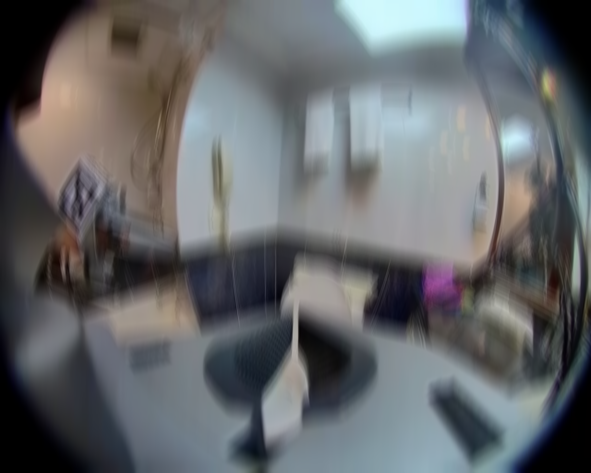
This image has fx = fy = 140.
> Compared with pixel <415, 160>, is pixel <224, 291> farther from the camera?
Yes
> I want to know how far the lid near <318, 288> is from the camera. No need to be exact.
58 cm
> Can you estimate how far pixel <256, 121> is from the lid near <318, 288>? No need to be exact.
89 cm
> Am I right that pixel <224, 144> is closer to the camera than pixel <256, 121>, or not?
Yes
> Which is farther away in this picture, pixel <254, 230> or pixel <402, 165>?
Pixel <254, 230>
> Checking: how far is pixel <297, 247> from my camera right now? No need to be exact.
85 cm
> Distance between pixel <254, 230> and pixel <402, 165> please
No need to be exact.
79 cm
